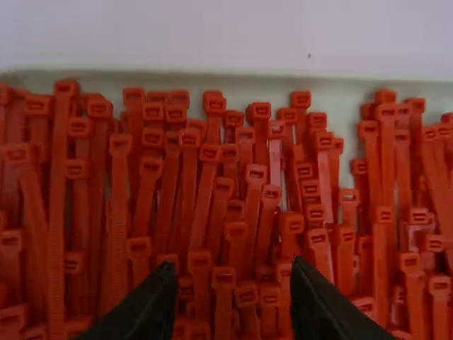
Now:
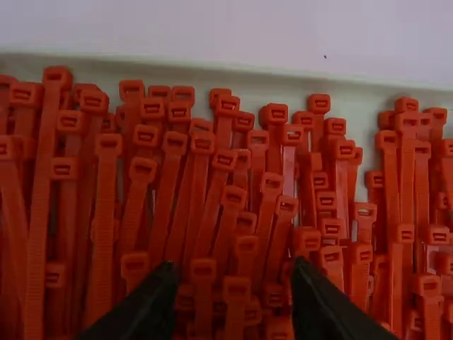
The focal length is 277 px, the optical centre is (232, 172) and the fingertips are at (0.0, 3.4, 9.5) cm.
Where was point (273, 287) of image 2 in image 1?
[264, 268]
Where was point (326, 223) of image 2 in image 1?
[311, 208]
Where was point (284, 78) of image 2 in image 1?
[268, 78]
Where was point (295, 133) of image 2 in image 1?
[279, 127]
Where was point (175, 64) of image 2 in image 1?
[170, 70]
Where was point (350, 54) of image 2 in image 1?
[331, 52]
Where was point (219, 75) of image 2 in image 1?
[210, 78]
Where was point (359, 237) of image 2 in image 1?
[344, 220]
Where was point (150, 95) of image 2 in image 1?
[149, 100]
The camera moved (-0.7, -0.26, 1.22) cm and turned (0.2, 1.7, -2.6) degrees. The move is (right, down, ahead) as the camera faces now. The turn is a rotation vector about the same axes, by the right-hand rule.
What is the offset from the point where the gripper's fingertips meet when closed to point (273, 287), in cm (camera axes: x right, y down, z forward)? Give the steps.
Match in image 1: (264, 268)
Lens distortion: small
Corrected for the turn = (264, 268) rotated by (-0.2, -1.7, 2.6) degrees = (251, 270)
Shift in x = 251 - 273 = -22 px
Pixels from centre = 251 - 232 = 19 px
Depth = (focal length × move right - pixels from centre × move ahead) / shift = (277 × (-0.7) - 19 × 1.22) / (-22) = (-193.9 - 23.18) / (-22) = -217.08 / (-22) = 9.9 cm
Right of the camera = (x - centre x) × depth / focal length = (273 - 232) × 9.9 / 277 = 1.5 cm
Down from the camera = (y - centre y) × depth / focal length = (287 - 172) × 9.9 / 277 = 4.1 cm
From the fingertips = (right, down, depth) - fingertips = (1.5, 4.1, 9.9) - (0.0, 3.4, 9.5) = (1.5, 0.7, 0.4) cm
Between the fingers? yes
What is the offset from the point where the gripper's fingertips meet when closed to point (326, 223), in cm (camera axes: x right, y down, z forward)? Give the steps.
Match in image 1: (311, 208)
Lens distortion: small
Corrected for the turn = (311, 208) rotated by (-0.2, -1.7, 2.6) degrees = (301, 212)
Shift in x = 301 - 326 = -25 px
Pixels from centre = 301 - 232 = 69 px
Depth = (focal length × move right - pixels from centre × move ahead) / shift = (277 × (-0.7) - 69 × 1.22) / (-25) = (-193.9 - 84.18) / (-25) = -278.08 / (-25) = 11.1 cm
Right of the camera = (x - centre x) × depth / focal length = (326 - 232) × 11.1 / 277 = 3.8 cm
Down from the camera = (y - centre y) × depth / focal length = (223 - 172) × 11.1 / 277 = 2.0 cm
From the fingertips = (right, down, depth) - fingertips = (3.8, 2.0, 11.1) - (0.0, 3.4, 9.5) = (3.8, -1.4, 1.6) cm
Between the fingers? no
